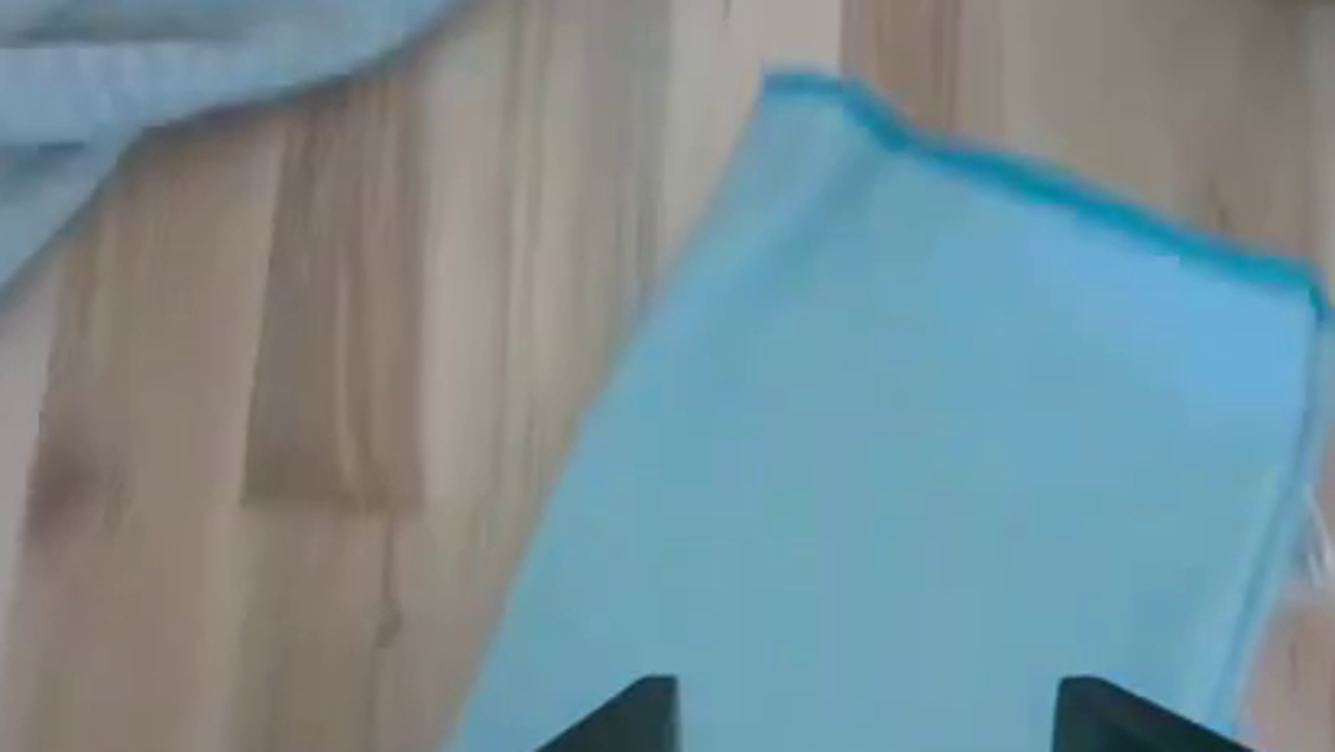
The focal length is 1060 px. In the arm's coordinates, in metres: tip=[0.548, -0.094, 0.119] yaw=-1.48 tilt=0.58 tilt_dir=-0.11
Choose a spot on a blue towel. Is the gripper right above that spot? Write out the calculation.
Blue towel: at (944, 562)
Spot straight below the gripper: (738, 738)
Gap right in the image: about 0.048 m
Gap up in the image: about 0.041 m
Image right, in the arm's axes = (cos(yaw), sin(yaw)) = (cos(-1.48), sin(-1.48)) = (0.091, -0.996)
Image up, in the arm's axes = (-sin(yaw), cos(yaw)) = (0.996, 0.091)
Move = gap right * image right + gap up * image up = 0.048 * (0.091, -0.996) + 0.041 * (0.996, 0.091) = (0.045, -0.044) m
Goal = tip + move = (0.548, -0.094) + (0.045, -0.044) = (0.593, -0.138) m
Length of the move = sqrt(0.045^2 + (-0.044)^2) = 0.063 m
Lined up (within 0.02 m)? 0.063 >= 0.02, so no
